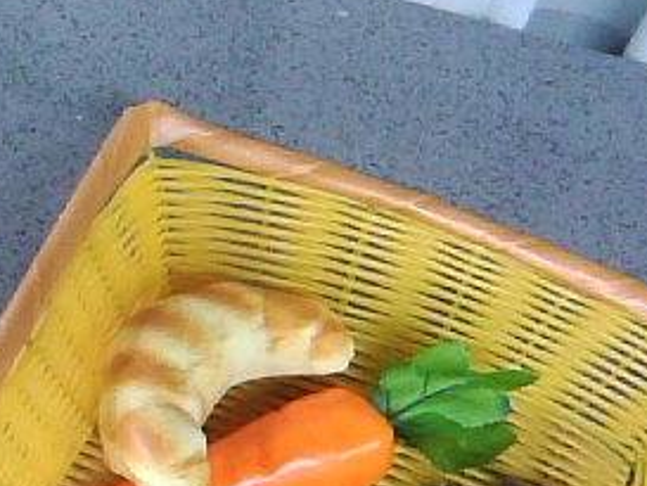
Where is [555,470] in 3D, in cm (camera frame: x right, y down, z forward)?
(9.6, 9.4, 48.6)

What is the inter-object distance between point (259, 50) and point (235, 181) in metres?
0.13

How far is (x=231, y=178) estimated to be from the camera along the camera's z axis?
1.532ft

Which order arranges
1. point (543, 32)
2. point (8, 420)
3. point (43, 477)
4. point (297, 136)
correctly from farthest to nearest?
point (543, 32) → point (297, 136) → point (43, 477) → point (8, 420)

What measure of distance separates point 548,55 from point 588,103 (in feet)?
0.11

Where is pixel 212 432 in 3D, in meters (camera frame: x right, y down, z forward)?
(-0.044, 0.074, 0.453)

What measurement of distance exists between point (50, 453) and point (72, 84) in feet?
0.64

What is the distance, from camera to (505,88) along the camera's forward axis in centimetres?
59.8

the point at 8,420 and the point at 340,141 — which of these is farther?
the point at 340,141

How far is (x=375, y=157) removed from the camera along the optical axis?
560 millimetres

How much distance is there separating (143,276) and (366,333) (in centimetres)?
9.6

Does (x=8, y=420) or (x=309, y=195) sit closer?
(x=8, y=420)

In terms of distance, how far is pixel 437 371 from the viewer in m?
0.46

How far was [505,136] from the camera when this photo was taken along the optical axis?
1.914 feet

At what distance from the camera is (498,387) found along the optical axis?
45.5 centimetres

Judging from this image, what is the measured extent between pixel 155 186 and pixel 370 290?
0.10 meters

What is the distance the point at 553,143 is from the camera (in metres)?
0.59

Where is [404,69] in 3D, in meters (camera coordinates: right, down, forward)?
(0.040, -0.086, 0.591)

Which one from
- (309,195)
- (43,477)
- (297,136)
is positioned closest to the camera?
(43,477)

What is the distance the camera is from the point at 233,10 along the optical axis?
1.925 feet

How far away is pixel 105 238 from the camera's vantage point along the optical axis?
17.41 inches

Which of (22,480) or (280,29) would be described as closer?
(22,480)

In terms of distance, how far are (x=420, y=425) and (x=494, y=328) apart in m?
0.06
